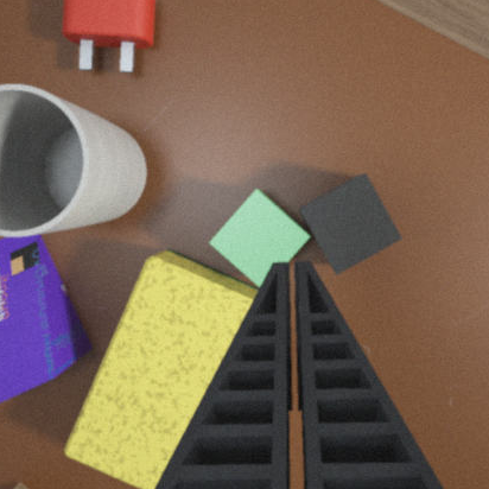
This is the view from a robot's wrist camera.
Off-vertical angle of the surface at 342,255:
90°
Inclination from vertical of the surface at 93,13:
90°
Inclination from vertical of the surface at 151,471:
90°
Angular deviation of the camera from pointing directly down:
7°
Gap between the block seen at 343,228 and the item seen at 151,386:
1.4 inches
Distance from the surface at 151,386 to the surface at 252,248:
3.3 inches
